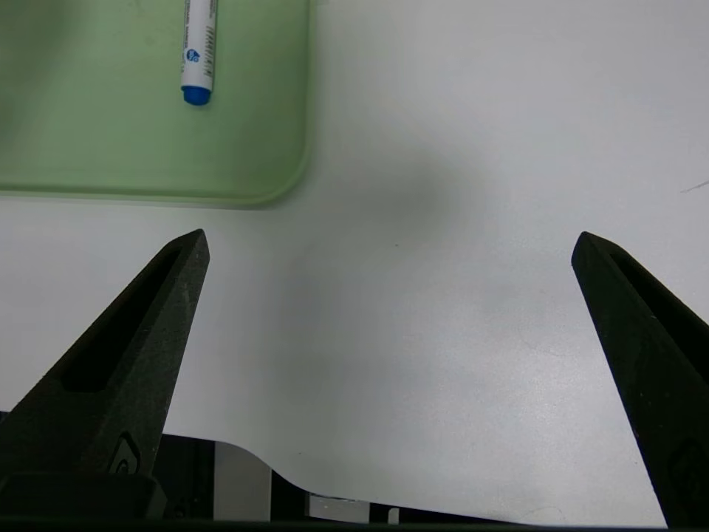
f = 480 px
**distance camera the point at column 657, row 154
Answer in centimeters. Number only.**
23.8

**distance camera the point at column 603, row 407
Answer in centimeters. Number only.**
25.2

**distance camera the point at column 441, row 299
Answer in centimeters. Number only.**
26.1

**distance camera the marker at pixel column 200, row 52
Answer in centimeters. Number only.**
25.4

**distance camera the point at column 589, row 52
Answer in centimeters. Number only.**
24.0

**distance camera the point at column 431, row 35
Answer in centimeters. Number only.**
25.1

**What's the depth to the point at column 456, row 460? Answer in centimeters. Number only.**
26.7

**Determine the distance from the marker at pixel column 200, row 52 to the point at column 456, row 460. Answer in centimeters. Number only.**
26.3

